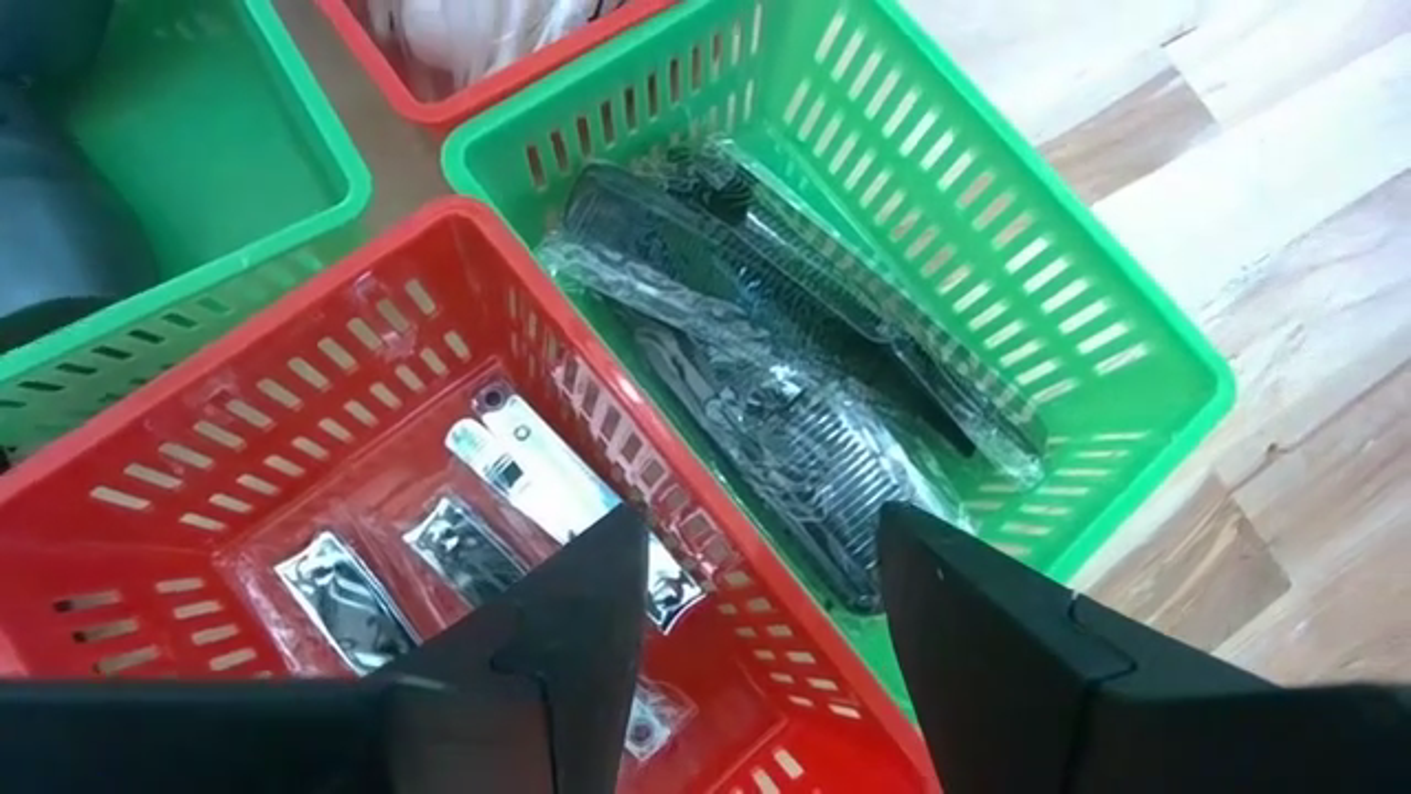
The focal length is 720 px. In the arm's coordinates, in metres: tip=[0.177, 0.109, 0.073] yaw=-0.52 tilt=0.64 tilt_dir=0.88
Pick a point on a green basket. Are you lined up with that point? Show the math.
Green basket: at (830, 87)
Going straight down, the gripper lands at: (744, 545)
Gap right in the image: about 0.029 m
Gap up in the image: about 0.126 m
Image right, in the arm's axes = (cos(yaw), sin(yaw)) = (cos(-0.52), sin(-0.52)) = (0.868, -0.497)
Image up, in the arm's axes = (-sin(yaw), cos(yaw)) = (0.497, 0.868)
Move = gap right * image right + gap up * image up = 0.029 * (0.868, -0.497) + 0.126 * (0.497, 0.868) = (0.088, 0.095) m
Goal = tip + move = (0.177, 0.109) + (0.088, 0.095) = (0.265, 0.204) m
Length of the move = sqrt(0.088^2 + 0.095^2) = 0.129 m
Lined up (within 0.02 m)? 0.129 >= 0.02, so no
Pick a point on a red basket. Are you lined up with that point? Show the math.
Red basket: at (184, 481)
Going straight down, the gripper lands at: (744, 545)
Gap right in the image: about -0.116 m
Gap up in the image: about 0.014 m
Image right, in the arm's axes = (cos(yaw), sin(yaw)) = (cos(-0.52), sin(-0.52)) = (0.868, -0.497)
Image up, in the arm's axes = (-sin(yaw), cos(yaw)) = (0.497, 0.868)
Move = gap right * image right + gap up * image up = -0.116 * (0.868, -0.497) + 0.014 * (0.497, 0.868) = (-0.094, 0.070) m
Goal = tip + move = (0.177, 0.109) + (-0.094, 0.070) = (0.083, 0.179) m
Length of the move = sqrt((-0.094)^2 + 0.070^2) = 0.117 m
Lined up (within 0.02 m)? 0.117 >= 0.02, so no
